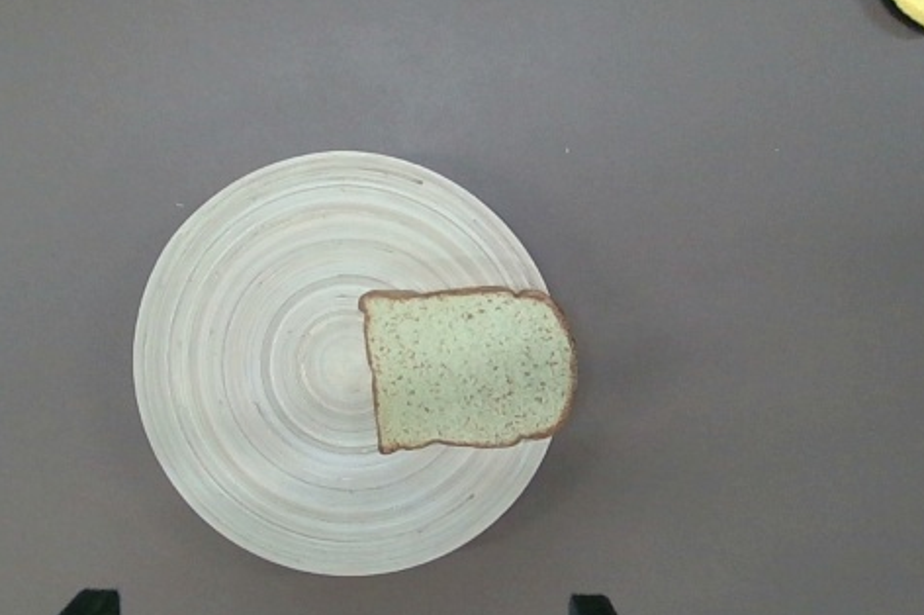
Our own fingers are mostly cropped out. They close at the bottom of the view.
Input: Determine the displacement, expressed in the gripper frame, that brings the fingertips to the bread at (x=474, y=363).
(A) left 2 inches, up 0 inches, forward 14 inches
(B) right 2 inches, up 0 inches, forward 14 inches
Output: B
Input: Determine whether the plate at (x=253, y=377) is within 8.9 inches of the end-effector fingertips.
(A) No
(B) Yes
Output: A
